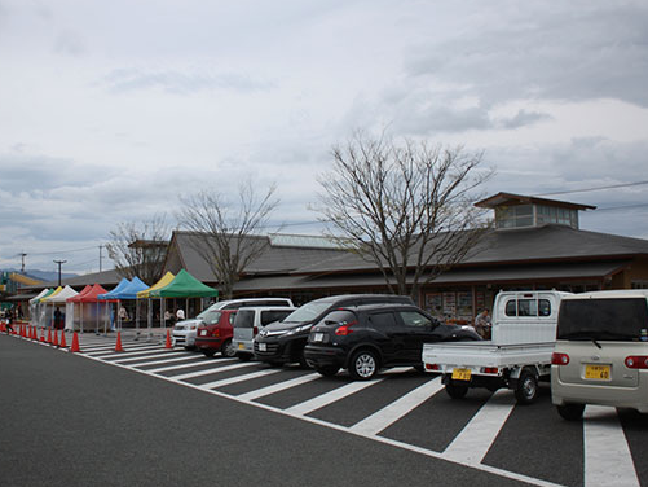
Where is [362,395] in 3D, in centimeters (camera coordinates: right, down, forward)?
(71, 281, 1270)

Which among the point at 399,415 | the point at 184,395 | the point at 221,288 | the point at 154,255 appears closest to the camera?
the point at 399,415

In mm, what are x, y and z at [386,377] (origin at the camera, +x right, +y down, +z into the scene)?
(1383, 2993, 15383)

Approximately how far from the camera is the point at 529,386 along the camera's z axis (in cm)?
1148

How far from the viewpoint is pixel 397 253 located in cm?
3354

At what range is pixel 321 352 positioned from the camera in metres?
14.9

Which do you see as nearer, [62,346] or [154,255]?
[62,346]

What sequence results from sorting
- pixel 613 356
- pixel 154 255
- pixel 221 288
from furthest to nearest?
pixel 154 255
pixel 221 288
pixel 613 356

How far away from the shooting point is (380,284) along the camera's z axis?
107ft

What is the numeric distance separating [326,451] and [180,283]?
23190 millimetres

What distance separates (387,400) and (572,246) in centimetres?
1786

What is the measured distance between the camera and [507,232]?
33.2m

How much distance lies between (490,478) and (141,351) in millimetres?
20177

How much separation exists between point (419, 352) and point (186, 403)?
570 cm

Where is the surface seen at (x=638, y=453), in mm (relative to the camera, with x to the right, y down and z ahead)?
(3477, 2329, 7709)

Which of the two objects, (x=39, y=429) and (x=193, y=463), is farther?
(x=39, y=429)

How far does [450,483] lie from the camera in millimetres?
6559

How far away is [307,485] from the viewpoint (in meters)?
6.47

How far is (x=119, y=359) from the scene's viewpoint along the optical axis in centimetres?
2185

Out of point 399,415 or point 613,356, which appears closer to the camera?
point 613,356

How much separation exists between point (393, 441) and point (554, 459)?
6.50ft

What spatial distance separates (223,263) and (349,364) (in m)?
24.6

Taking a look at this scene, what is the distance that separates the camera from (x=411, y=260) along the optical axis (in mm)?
32492
